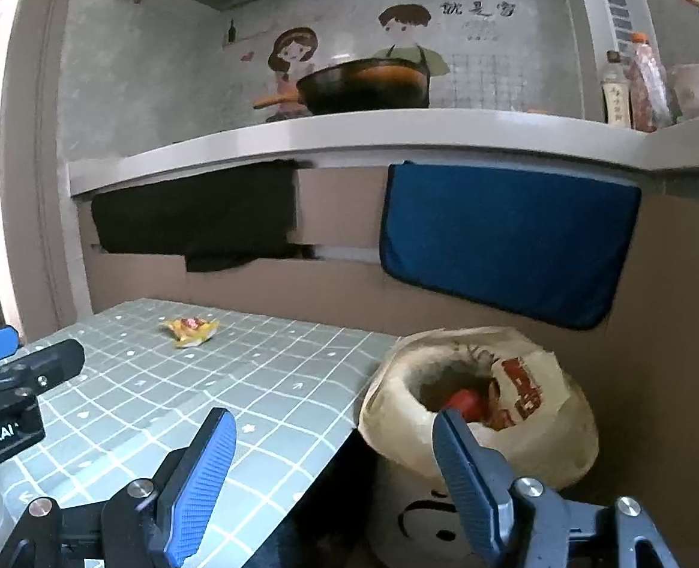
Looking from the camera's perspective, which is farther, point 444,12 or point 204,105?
point 204,105

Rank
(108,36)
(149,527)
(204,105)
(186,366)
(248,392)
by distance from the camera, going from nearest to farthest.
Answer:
(149,527), (248,392), (186,366), (108,36), (204,105)

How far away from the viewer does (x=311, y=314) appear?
0.648 metres

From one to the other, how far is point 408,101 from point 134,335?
2.450 ft

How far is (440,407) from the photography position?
461 mm

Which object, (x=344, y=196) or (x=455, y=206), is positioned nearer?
(x=455, y=206)

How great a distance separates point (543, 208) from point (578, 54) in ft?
2.486

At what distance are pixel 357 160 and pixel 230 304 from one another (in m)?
0.380

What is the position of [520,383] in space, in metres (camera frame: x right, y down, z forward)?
(0.201, 0.112, 0.387)

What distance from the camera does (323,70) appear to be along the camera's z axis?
27.41 inches

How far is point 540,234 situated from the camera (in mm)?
465

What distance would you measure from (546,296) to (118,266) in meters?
0.975

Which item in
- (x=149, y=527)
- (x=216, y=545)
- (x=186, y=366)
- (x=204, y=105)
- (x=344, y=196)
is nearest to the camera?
(x=149, y=527)

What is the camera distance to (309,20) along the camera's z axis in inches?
40.77

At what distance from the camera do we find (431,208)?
517 mm

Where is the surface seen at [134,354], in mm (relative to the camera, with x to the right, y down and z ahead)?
(-335, 105, 498)

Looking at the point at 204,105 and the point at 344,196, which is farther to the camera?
the point at 204,105

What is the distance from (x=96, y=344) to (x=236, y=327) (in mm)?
260

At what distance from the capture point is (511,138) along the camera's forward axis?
0.432 metres

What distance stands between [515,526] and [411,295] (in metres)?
0.511

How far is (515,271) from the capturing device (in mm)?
491

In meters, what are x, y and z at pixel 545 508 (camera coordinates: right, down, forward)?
(0.044, 0.048, 0.062)

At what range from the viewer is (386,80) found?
27.43 inches
